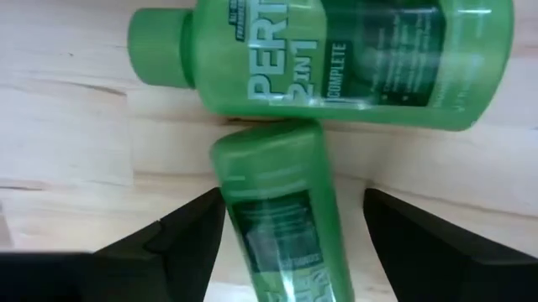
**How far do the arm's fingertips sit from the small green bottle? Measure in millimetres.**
About 22mm straight-line.

